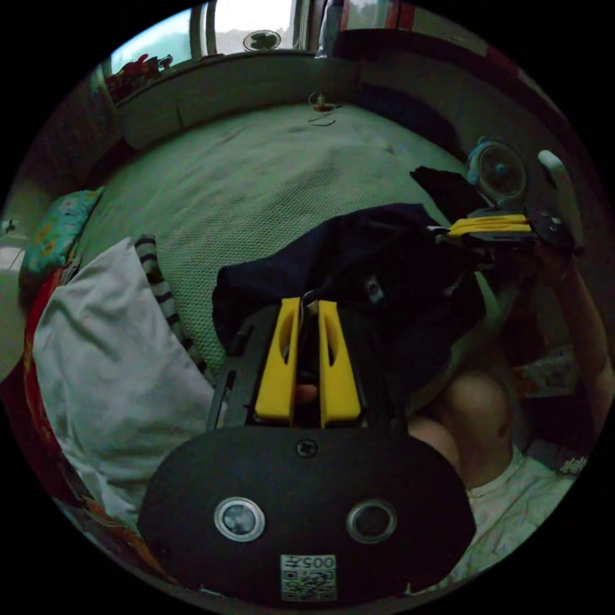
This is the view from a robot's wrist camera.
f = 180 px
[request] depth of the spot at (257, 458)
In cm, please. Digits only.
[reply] 4.3
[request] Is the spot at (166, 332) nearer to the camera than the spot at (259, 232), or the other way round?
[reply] spot at (166, 332)
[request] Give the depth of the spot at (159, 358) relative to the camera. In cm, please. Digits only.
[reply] 16.9
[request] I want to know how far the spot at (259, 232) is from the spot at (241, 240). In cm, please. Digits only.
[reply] 3.9
